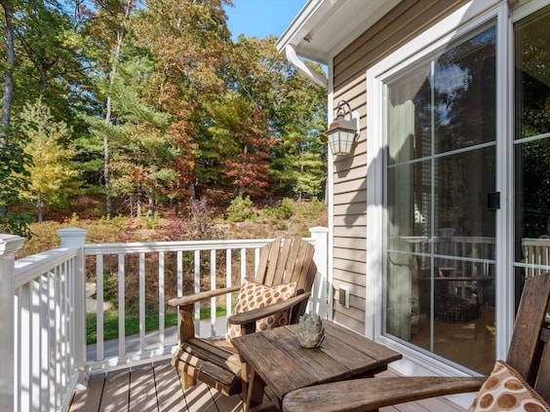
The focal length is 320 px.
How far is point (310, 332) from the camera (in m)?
1.50
